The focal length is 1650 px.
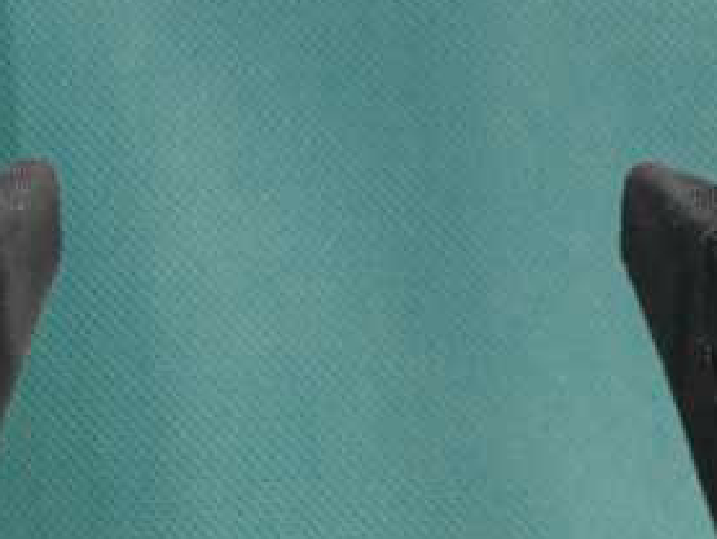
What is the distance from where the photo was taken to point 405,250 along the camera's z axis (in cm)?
24.4

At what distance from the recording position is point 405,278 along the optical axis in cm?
24.4

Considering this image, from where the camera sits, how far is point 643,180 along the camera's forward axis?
0.526 feet

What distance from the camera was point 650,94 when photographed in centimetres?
24.4

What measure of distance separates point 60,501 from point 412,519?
52 millimetres

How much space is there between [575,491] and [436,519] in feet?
0.069

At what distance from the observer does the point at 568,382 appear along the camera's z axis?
0.246 metres

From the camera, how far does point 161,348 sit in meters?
0.243

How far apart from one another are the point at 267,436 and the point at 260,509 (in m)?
0.011

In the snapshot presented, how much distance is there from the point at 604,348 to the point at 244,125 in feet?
0.204

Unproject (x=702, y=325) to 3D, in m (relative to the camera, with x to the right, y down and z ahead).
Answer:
(0.029, 0.005, 0.143)

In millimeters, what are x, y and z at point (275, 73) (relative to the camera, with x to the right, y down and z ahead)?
(-12, -29, 242)

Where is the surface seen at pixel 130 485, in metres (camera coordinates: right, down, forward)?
(-0.033, 0.032, 0.244)

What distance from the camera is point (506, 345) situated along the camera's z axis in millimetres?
245

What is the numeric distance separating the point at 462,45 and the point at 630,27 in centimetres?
2.5

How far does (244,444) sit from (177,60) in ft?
0.188

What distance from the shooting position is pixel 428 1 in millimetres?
242

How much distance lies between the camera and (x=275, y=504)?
0.245m
